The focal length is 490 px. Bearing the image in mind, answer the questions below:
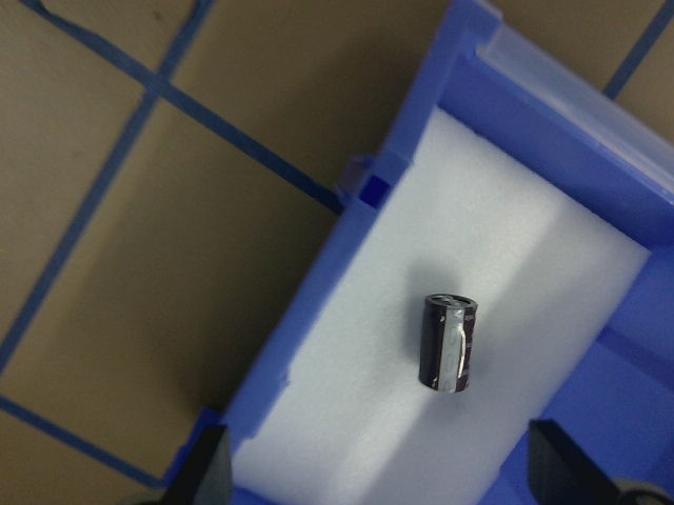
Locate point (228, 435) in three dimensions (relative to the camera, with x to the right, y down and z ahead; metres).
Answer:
(-0.033, 0.053, 0.138)

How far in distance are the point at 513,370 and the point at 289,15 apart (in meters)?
0.269

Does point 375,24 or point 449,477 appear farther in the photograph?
point 449,477

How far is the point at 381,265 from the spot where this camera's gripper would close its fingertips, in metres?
0.161

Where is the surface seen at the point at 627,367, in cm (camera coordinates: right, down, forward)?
(18.5, 7.7, 31.7)

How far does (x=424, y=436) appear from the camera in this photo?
1.117ft

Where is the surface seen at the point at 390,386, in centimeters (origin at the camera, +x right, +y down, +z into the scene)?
(3.2, 9.4, 33.1)

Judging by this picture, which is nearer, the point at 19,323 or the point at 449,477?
the point at 19,323

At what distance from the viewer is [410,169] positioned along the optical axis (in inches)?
11.83

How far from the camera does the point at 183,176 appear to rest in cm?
29.6

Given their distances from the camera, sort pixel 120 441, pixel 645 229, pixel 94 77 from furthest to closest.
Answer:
pixel 120 441, pixel 645 229, pixel 94 77

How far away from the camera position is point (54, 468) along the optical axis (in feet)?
1.095

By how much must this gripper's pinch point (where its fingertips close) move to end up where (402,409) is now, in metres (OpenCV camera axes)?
(0.030, 0.051, 0.176)

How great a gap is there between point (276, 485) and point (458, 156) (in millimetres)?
257

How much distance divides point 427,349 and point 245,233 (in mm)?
136

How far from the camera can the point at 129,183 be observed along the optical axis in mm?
296

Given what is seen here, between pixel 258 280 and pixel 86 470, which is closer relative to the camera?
pixel 258 280

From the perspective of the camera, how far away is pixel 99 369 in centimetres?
32.0

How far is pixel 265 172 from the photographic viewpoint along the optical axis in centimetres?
29.8

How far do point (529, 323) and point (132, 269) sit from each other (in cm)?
26.2

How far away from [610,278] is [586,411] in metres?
0.091

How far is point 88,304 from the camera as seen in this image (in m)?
0.311

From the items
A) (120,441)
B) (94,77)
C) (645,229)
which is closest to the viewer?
(94,77)

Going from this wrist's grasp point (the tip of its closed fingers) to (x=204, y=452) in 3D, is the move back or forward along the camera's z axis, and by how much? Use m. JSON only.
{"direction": "back", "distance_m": 0.034}

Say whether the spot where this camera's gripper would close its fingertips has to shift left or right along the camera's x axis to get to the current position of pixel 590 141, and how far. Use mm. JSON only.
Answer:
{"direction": "right", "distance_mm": 114}

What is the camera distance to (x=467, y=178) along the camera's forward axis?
11.98 inches

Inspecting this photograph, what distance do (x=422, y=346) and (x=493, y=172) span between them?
0.119 meters
